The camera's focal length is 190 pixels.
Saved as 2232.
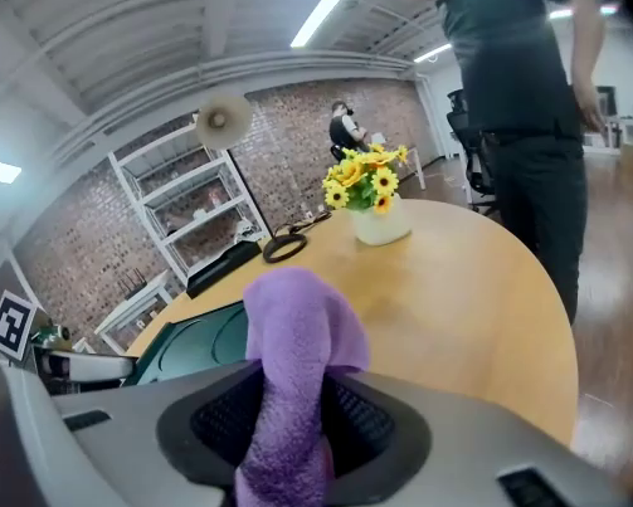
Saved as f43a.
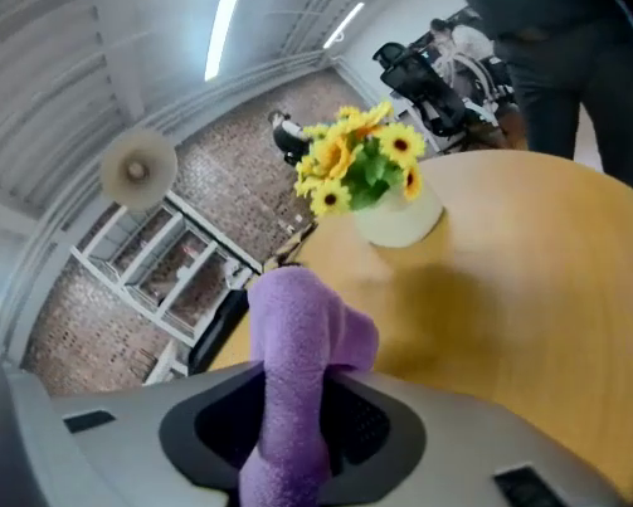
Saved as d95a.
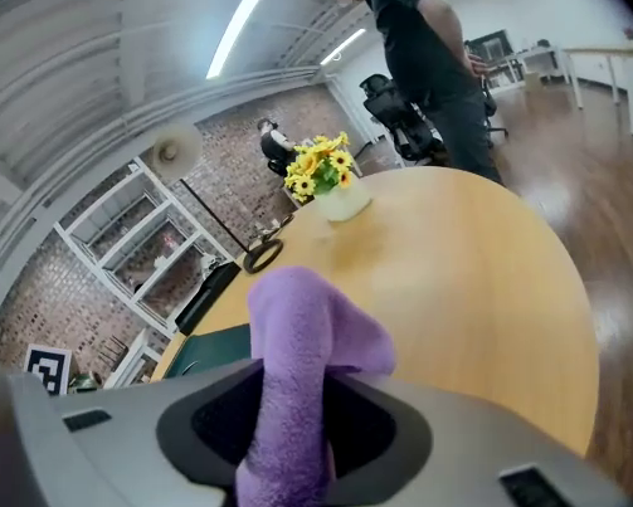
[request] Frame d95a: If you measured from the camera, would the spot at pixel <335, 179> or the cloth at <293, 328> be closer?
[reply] The cloth at <293, 328>
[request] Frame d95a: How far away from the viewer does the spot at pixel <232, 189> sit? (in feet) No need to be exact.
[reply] Around 9ft
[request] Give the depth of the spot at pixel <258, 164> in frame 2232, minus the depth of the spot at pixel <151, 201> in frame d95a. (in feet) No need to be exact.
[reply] 2ft
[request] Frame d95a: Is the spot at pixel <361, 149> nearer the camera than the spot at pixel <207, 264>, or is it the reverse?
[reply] The spot at pixel <207, 264>
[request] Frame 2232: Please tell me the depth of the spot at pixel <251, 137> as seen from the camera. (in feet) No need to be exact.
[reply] Around 8ft
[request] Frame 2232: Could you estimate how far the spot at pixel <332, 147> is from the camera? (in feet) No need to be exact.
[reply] Around 8ft
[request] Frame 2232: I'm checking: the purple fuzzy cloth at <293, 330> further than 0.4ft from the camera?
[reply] No
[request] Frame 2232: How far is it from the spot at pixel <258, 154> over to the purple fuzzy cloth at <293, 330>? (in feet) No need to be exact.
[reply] Around 9ft
